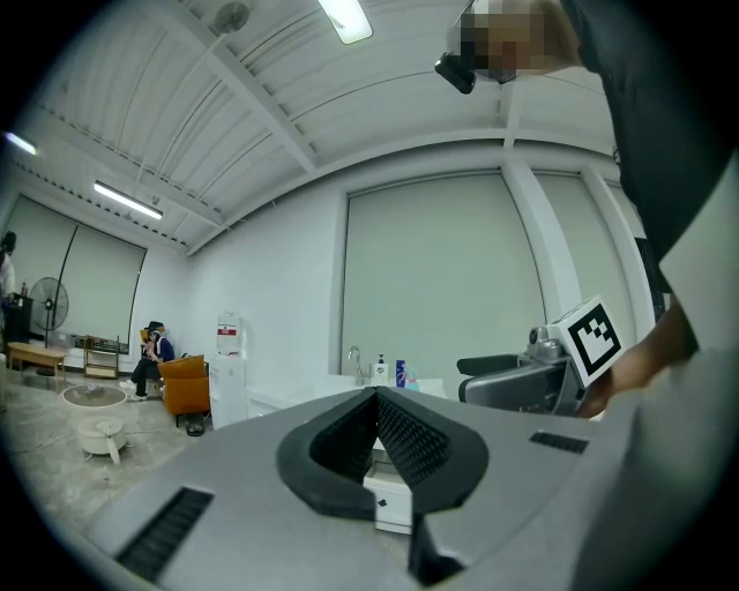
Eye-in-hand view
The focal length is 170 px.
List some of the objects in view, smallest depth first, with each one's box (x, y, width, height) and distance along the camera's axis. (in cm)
blue bottle: [404, 365, 15, 26], 67.1 cm
white drawer cabinet: [247, 398, 34, 21], 70.8 cm

